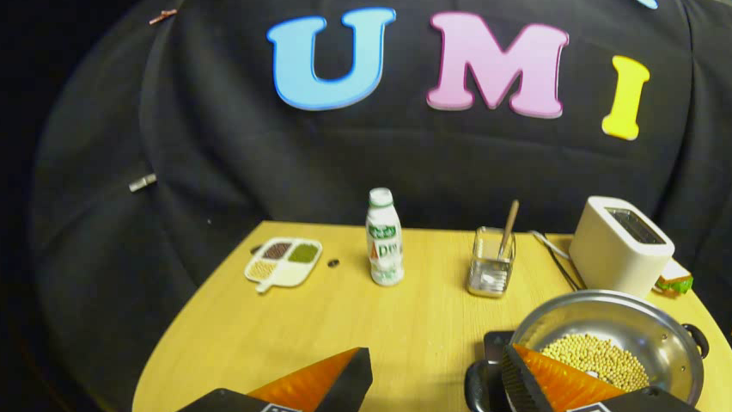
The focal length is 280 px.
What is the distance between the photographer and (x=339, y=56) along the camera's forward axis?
1.919 ft

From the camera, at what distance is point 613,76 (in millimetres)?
434

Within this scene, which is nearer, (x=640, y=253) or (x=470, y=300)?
(x=640, y=253)

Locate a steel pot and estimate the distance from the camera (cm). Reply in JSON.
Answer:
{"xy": [614, 325], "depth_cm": 23.1}

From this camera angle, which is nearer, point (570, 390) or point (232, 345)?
point (570, 390)

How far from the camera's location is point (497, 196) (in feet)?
2.247

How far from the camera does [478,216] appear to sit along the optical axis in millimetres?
719

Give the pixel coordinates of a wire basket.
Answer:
(491, 265)

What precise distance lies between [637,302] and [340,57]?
806mm

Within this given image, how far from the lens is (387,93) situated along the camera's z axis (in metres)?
0.613

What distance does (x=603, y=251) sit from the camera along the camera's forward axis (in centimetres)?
35.1

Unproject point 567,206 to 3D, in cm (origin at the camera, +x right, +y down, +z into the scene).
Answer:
(58.8, -1.1, 65.4)

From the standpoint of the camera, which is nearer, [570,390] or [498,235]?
[570,390]

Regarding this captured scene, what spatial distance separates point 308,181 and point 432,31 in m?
0.541

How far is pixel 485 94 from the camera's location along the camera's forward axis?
0.565m

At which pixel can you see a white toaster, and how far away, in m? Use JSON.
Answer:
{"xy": [619, 243], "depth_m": 0.304}

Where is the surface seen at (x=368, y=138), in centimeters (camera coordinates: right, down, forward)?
(0.0, -19.2, 67.2)

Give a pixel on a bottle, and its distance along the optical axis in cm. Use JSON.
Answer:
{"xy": [384, 237], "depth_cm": 45.7}

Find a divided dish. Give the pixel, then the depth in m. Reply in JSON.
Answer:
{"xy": [283, 261], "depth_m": 0.583}

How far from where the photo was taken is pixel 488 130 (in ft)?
2.010

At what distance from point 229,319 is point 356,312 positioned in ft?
0.849
